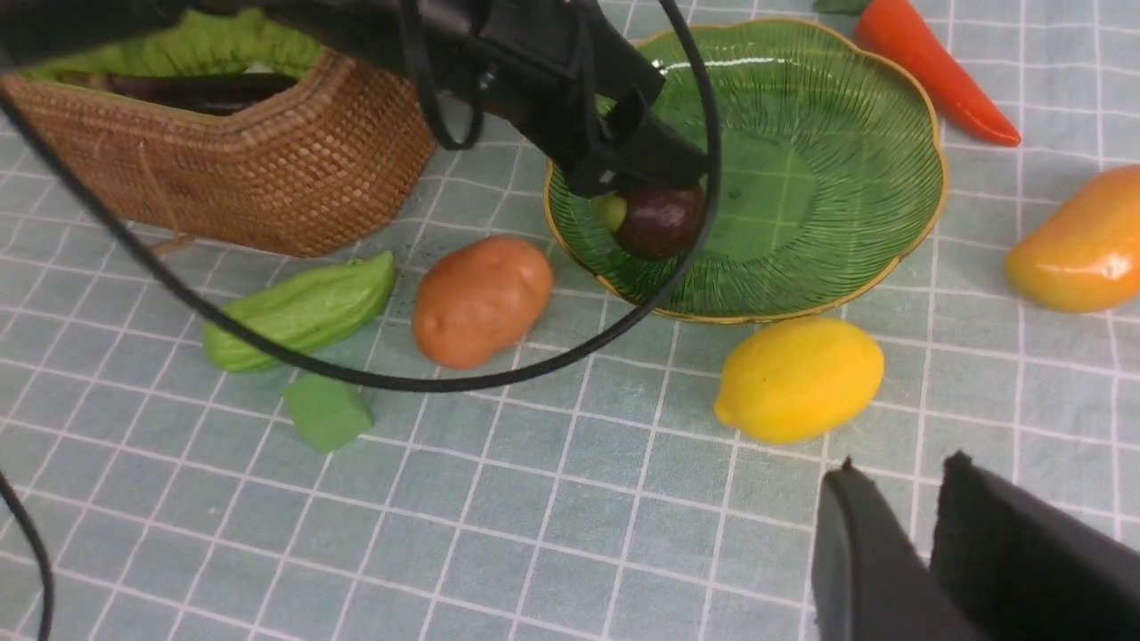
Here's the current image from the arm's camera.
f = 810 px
Operator: Was the camera aimed too far left to have the eggplant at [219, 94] centred?
Robot: no
Operator: To carry the lemon over to the eggplant, should the arm head toward the left side of the frame?
Robot: yes
Operator: Suppose the image is mirrored so that its top and bottom trade places. Is the lemon then on the left or right side?
Robot: right
Operator: Reading the picture upward from its lower edge, which comes last, the lemon or the mangosteen?
Robot: the mangosteen
Operator: Which half of the frame is the worse place to drop a tool that must not touch the part of the basket at [282, 179], right or left?
Robot: left
